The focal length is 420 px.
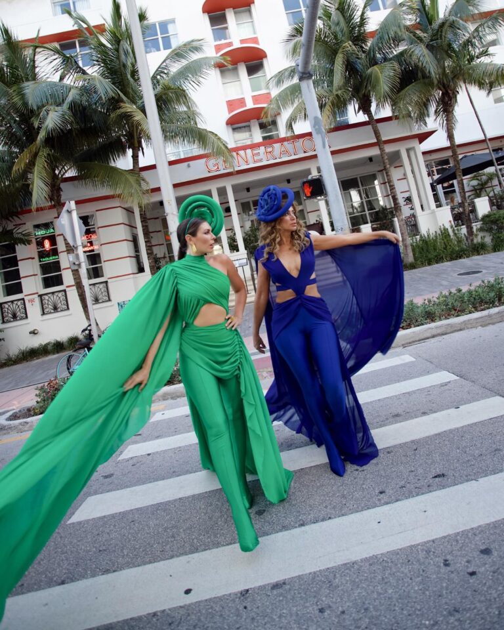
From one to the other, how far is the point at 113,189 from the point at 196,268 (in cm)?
1195

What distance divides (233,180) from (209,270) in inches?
605

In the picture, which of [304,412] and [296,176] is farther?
[296,176]

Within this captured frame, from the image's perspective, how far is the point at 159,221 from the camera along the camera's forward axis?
20.7 meters

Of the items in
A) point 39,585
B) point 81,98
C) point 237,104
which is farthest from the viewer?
point 237,104

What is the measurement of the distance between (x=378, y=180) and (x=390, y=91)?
6.74 metres

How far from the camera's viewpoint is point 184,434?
4680 mm

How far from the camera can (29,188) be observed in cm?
1396

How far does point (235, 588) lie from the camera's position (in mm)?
2092

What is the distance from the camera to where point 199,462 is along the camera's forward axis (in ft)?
12.6

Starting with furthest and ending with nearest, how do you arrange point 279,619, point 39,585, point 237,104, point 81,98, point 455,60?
point 237,104 → point 455,60 → point 81,98 → point 39,585 → point 279,619

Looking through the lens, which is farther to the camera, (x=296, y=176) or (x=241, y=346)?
(x=296, y=176)

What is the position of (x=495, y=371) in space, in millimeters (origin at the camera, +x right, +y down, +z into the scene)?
(2652, 617, 4590)

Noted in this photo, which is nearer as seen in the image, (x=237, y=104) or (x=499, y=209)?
(x=499, y=209)

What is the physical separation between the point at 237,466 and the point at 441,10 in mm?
28426

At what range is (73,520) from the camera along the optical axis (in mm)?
3178

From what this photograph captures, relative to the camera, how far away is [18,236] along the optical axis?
50.9 ft

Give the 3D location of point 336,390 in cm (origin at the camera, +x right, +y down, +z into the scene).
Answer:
(61, 54, 303)

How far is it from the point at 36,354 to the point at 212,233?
1501 centimetres

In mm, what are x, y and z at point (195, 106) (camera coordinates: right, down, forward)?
(-2076, -7707, 15609)

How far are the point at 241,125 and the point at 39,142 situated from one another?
39.4 feet

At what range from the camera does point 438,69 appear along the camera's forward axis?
14.5 m

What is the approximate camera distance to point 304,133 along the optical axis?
17578 mm
